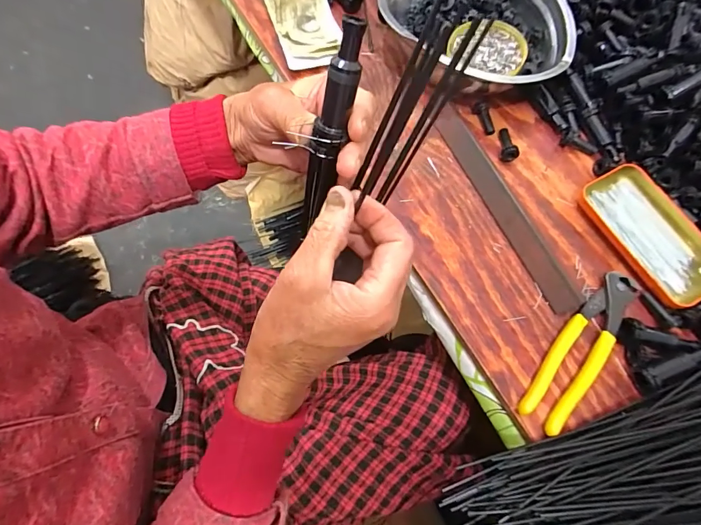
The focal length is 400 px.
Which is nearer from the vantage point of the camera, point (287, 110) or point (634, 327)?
point (287, 110)

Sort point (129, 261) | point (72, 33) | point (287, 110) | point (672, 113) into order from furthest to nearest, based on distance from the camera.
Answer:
1. point (72, 33)
2. point (129, 261)
3. point (672, 113)
4. point (287, 110)

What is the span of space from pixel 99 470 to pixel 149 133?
0.246 metres

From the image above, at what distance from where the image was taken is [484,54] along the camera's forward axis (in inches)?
17.74

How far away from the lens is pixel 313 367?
0.231 m

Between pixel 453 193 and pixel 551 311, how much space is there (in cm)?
15.0

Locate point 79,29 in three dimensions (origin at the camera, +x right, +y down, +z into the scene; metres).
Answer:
(-1.143, -0.986, 1.699)

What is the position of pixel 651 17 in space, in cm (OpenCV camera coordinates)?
(34.1, -27.8, 45.6)

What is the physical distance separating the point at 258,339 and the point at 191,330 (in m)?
0.241

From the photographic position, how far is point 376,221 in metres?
0.240

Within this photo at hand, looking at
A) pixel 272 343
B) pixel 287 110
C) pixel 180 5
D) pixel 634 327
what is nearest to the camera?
pixel 272 343

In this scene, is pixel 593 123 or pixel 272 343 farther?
pixel 593 123

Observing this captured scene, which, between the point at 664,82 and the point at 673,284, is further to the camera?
the point at 664,82

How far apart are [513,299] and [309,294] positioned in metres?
0.240

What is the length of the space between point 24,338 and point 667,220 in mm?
558

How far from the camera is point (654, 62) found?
44.2 centimetres

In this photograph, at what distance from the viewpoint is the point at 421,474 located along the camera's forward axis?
1.373ft

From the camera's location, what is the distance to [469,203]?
0.421 metres

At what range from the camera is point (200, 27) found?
0.870m

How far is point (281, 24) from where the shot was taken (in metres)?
0.494

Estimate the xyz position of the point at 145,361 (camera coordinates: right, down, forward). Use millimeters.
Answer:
(-209, 101, 411)

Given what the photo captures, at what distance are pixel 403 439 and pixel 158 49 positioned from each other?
106.8cm

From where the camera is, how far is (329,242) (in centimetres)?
23.0
